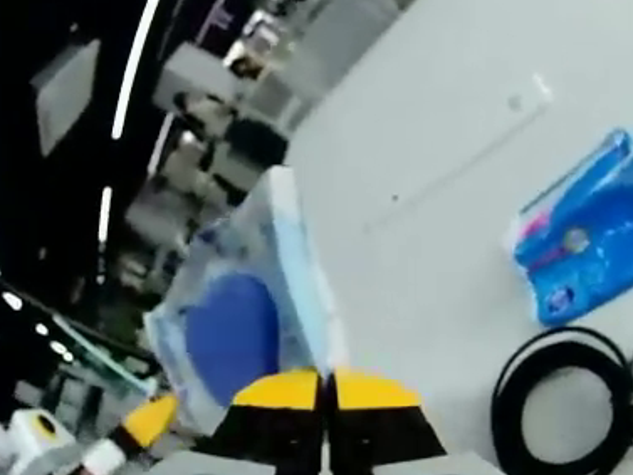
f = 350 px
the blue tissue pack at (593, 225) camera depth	7.4 inches
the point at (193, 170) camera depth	172.8 inches
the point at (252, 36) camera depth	118.2 inches
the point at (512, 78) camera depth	13.1 inches
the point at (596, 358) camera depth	6.0 inches
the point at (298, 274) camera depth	4.6 inches
